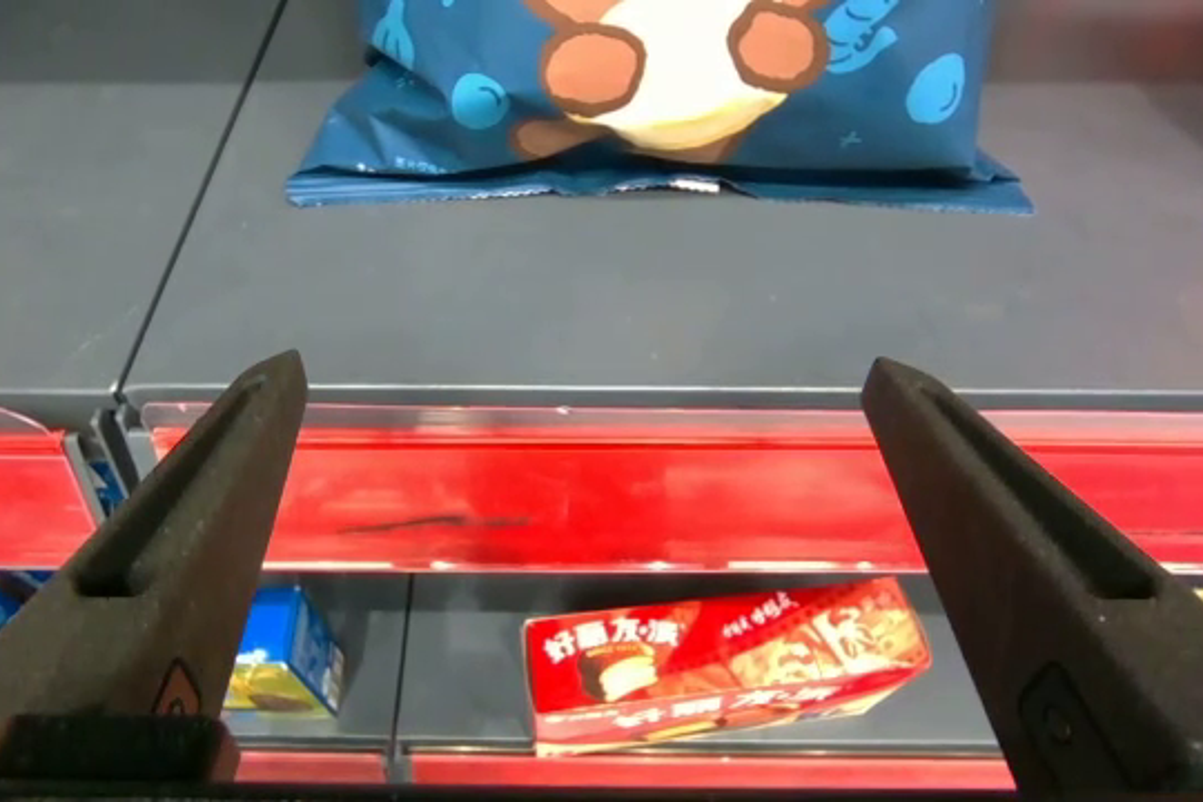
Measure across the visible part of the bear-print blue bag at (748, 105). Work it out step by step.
Real size ~ 17.6 cm
Opposite edges: (335, 105), (979, 105)
Size in pixels = 979 - 335 = 644 px
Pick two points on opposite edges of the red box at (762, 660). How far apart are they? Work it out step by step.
Real size ~ 24.0 cm
Opposite edges: (532, 689), (925, 640)
Size in pixels = sqrt((925 - 532)**2 + (689 - 640)**2) = 396 px
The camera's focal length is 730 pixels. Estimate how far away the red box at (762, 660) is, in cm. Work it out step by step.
Distance = focal length * real size / size in pixels = 730 * 24.0 / 396 = 44.2 cm
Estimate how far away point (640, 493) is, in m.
0.178
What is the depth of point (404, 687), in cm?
52.3
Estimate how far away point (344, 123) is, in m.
0.212
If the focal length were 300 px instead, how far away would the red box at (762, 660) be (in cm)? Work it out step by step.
Distance = focal length * real size / size in pixels = 300 * 24.0 / 396 = 18.2 cm
